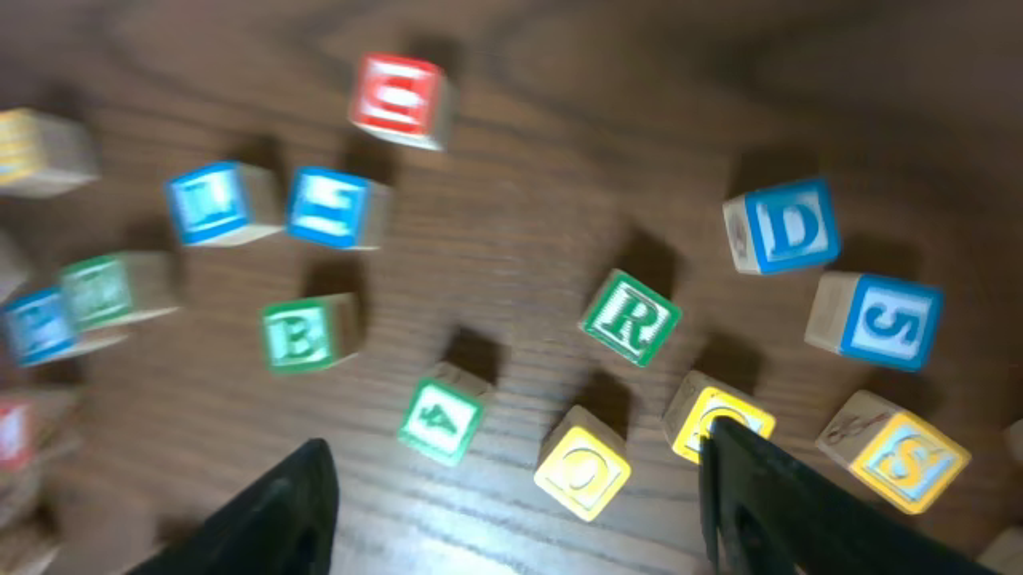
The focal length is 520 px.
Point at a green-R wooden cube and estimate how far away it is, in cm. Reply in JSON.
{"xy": [630, 320], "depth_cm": 20.3}
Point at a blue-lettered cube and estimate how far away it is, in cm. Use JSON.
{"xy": [875, 313], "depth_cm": 19.1}
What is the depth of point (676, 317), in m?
0.200
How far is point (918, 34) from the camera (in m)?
0.211
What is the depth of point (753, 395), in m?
0.227
